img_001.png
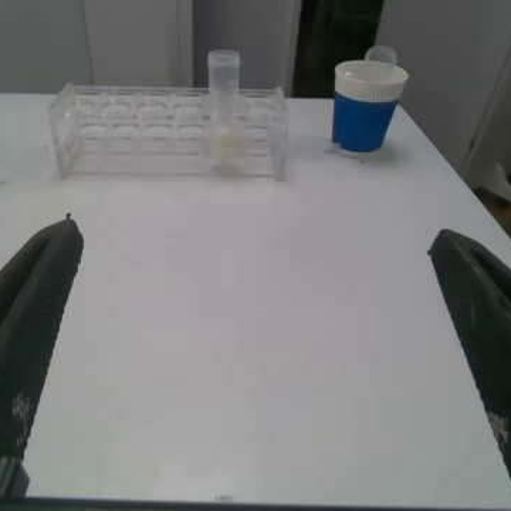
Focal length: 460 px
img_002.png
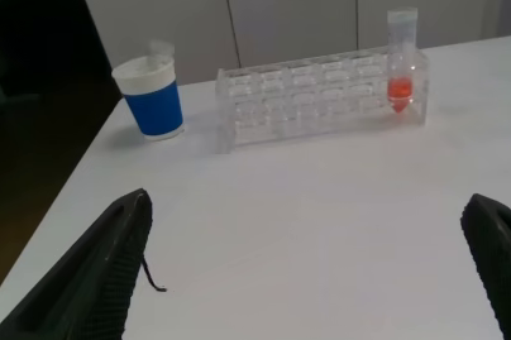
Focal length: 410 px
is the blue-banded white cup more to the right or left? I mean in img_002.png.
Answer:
Left
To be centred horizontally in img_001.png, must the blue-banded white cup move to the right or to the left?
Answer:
Left
